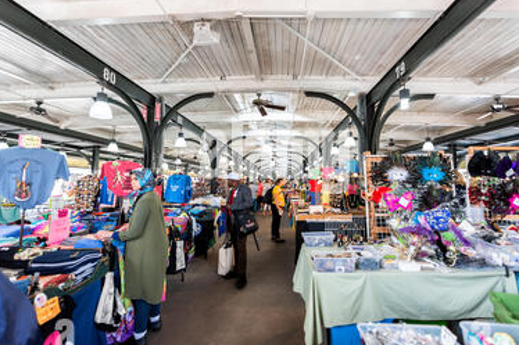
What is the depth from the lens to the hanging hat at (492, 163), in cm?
307.0
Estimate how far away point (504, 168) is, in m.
3.01
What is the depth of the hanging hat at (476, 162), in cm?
316.0
